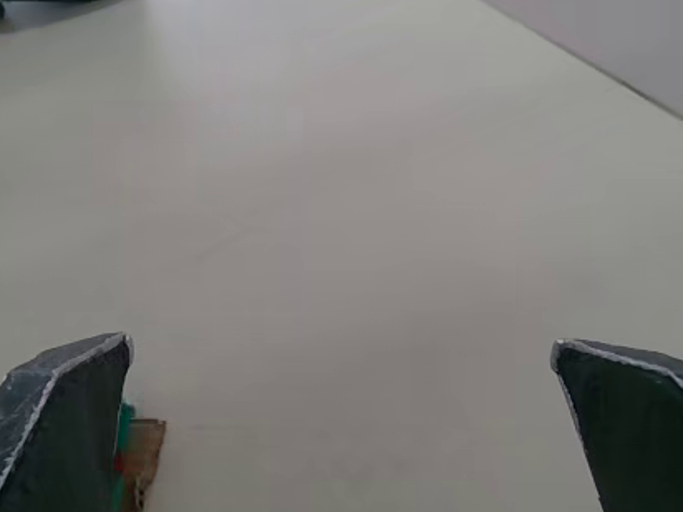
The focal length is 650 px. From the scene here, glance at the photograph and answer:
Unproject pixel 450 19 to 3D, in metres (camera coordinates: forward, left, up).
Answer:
(0.371, -0.060, 0.132)

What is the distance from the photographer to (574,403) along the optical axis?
100 mm

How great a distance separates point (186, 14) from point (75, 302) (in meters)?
0.220

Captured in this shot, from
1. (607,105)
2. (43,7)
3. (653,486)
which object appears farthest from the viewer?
(43,7)

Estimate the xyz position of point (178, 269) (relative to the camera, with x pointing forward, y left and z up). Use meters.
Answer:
(0.237, 0.059, -0.004)

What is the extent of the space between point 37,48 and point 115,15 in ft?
0.165

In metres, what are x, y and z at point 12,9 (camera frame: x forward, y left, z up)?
(0.386, 0.198, 0.149)

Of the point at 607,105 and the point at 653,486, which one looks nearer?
the point at 653,486

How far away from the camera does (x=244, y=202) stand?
26.1 centimetres

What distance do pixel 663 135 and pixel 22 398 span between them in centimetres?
29.3

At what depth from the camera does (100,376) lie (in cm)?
8.7

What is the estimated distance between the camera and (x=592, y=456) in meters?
0.095

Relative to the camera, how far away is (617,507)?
8.8 cm

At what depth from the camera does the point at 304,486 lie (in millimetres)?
178

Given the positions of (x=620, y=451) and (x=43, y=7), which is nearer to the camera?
(x=620, y=451)

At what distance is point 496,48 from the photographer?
0.347m

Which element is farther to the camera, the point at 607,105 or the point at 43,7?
the point at 43,7

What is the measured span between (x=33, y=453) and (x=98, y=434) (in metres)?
0.021

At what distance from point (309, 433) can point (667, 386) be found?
129mm

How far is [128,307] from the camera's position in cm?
22.4

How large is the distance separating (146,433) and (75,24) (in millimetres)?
284

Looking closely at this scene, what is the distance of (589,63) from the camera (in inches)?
13.43

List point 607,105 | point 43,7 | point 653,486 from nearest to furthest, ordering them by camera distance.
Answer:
point 653,486 → point 607,105 → point 43,7
